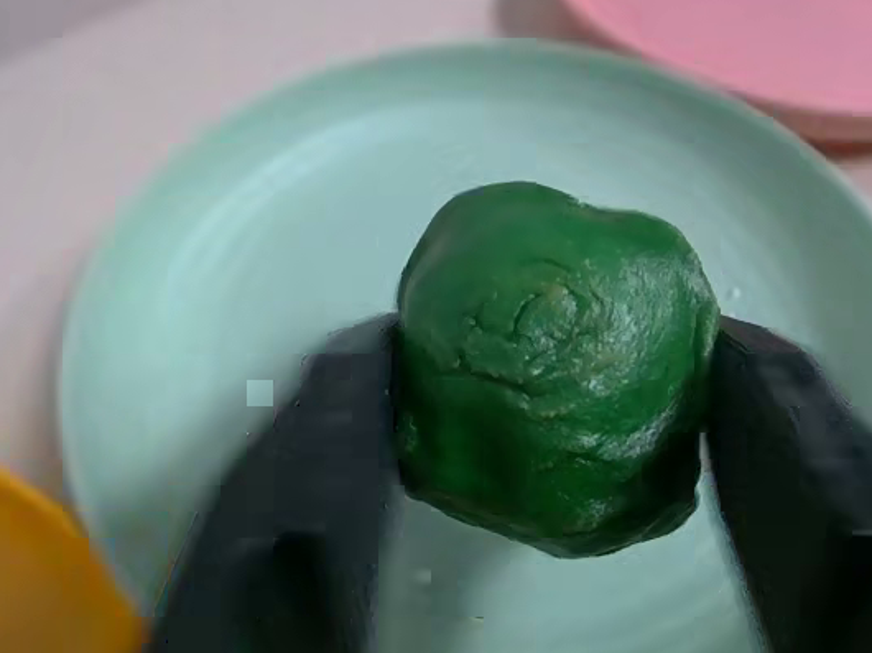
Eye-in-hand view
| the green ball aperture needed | 4.1 cm |
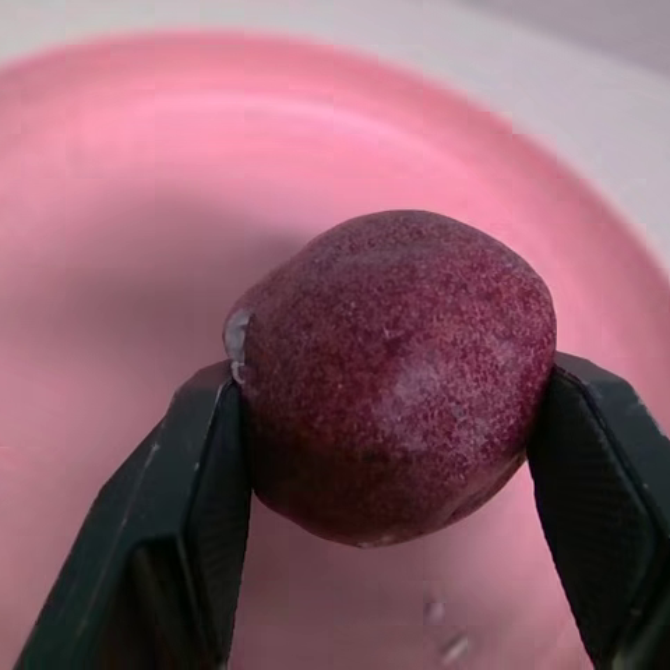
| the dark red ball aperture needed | 4.7 cm |
